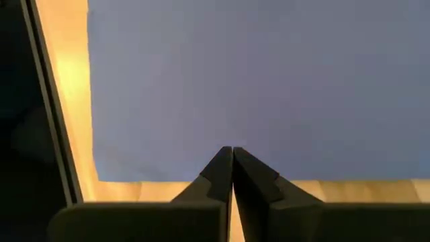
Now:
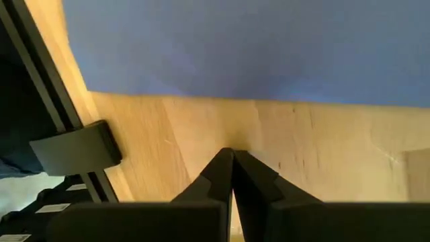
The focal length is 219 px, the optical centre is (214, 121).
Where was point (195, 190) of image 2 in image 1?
on the gripper
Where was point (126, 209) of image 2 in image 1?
on the gripper
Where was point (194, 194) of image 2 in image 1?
on the gripper
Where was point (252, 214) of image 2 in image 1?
on the gripper
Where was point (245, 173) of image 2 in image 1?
on the gripper
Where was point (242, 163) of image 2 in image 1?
on the gripper
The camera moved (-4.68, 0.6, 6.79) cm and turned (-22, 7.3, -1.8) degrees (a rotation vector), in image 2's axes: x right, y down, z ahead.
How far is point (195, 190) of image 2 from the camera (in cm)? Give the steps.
Same point in image 1: it moves with the camera, so can't triangulate
Depth by eye ~ 6.3 cm
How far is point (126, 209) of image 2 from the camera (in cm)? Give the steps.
Same point in image 1: it moves with the camera, so can't triangulate
Depth by eye ~ 3.4 cm
